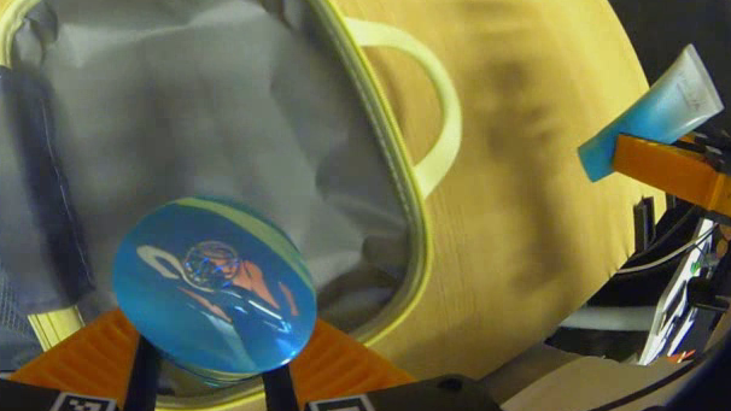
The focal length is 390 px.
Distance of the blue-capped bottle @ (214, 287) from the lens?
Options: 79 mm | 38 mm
79 mm
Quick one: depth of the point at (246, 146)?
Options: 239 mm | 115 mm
239 mm
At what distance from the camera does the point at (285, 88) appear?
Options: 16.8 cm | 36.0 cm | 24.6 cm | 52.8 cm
24.6 cm
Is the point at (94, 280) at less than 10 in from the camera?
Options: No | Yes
Yes
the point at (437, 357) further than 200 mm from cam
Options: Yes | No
Yes
